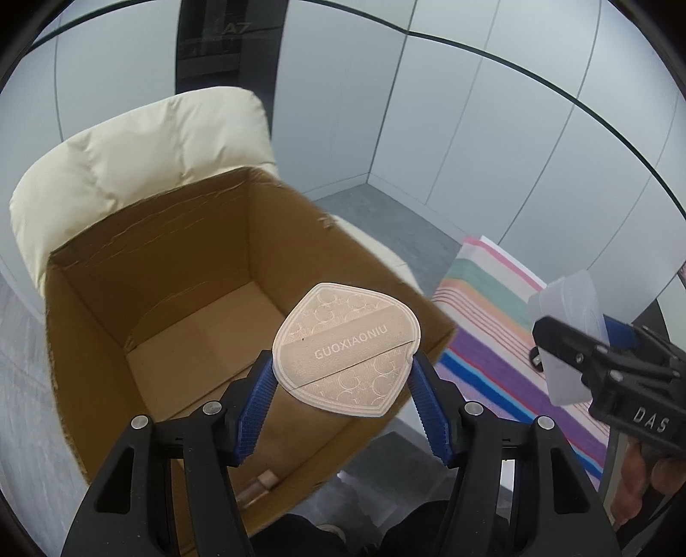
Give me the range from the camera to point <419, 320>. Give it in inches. 8.4 in
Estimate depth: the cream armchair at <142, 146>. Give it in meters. 0.292 m
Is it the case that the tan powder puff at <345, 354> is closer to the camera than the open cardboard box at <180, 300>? Yep
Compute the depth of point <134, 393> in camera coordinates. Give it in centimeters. 25.0 cm
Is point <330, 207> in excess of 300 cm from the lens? Nope
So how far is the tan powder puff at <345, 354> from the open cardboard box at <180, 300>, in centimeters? 34.2 cm
